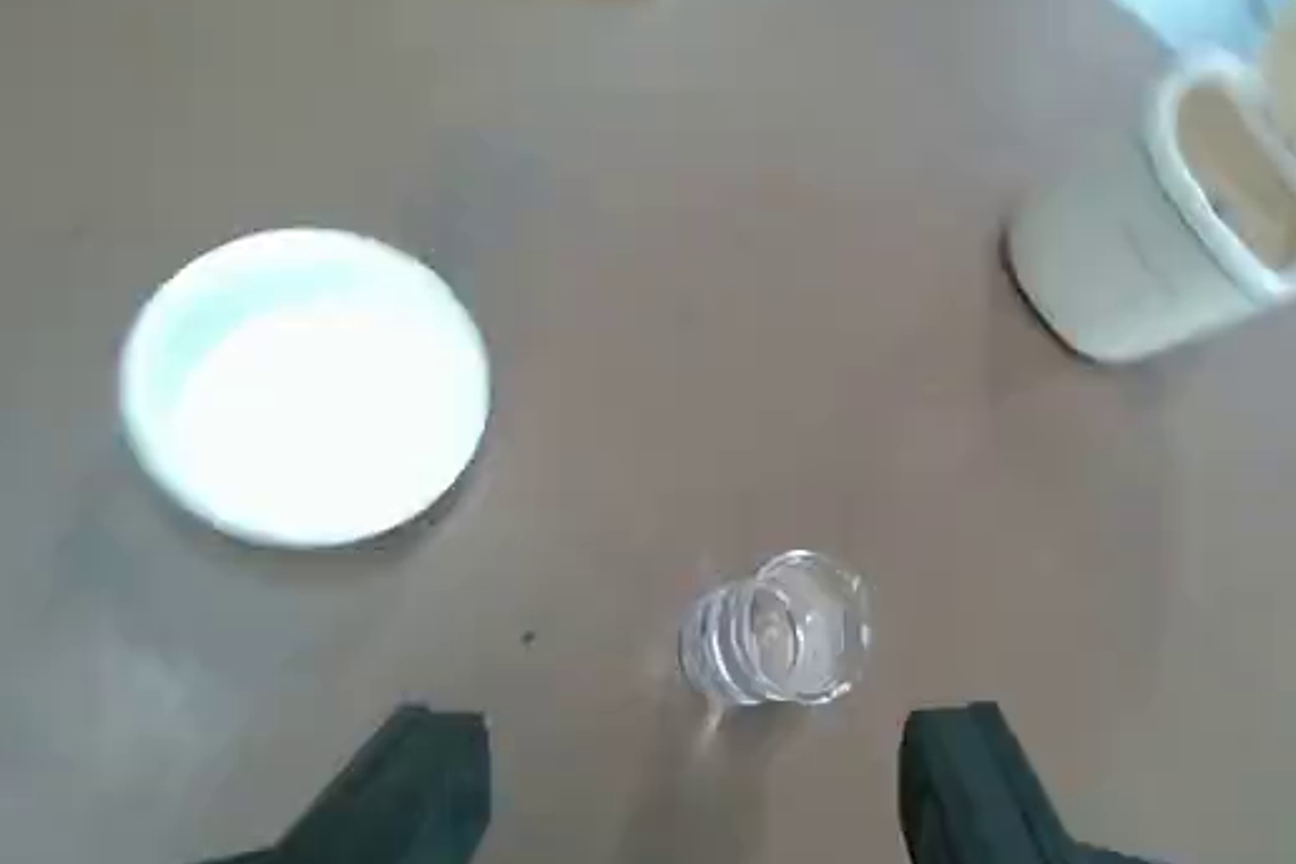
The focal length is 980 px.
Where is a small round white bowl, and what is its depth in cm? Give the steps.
Location: (305, 383)
Edges: (305, 229), (305, 548)
Size in the image = 548 - 229 = 319 px
True size: about 12.0 cm
Depth = focal length * true size / size in the image = 980 * 12.0 / 319 = 36.9 cm
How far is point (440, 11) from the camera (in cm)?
47.6
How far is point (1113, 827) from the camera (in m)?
0.509
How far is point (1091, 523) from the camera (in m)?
0.569
